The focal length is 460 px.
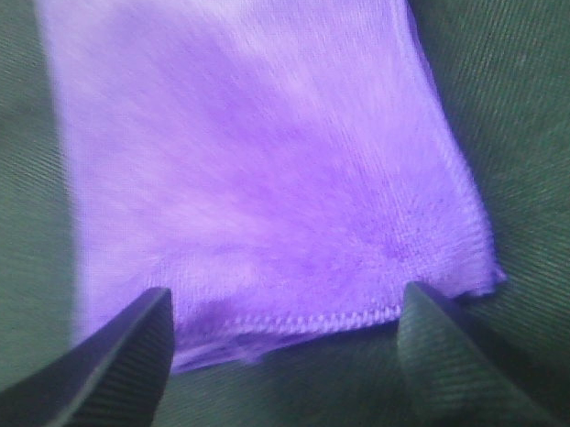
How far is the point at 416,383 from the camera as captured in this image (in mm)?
111

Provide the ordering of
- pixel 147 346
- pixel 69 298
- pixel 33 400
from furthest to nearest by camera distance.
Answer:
pixel 69 298 → pixel 147 346 → pixel 33 400

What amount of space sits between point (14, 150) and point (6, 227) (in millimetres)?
36

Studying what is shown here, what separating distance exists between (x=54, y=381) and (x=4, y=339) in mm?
161

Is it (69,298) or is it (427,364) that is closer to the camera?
(427,364)

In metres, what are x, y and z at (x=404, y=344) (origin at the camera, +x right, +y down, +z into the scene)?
(0.030, 0.033, 0.118)

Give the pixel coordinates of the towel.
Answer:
[257, 179]

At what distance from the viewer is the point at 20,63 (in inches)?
8.56

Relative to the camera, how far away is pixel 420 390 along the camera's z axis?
0.109 m

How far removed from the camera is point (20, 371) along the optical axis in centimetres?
20.2

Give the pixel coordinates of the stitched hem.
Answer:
(311, 318)

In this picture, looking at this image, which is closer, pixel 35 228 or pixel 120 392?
pixel 120 392

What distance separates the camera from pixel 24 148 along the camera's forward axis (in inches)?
8.42

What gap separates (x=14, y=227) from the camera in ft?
0.699

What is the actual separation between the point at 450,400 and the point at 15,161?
209mm

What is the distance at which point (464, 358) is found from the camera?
3.38 inches

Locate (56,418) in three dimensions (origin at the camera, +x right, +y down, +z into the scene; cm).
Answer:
(-3.2, 2.8, 6.5)

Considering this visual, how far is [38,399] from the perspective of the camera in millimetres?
71
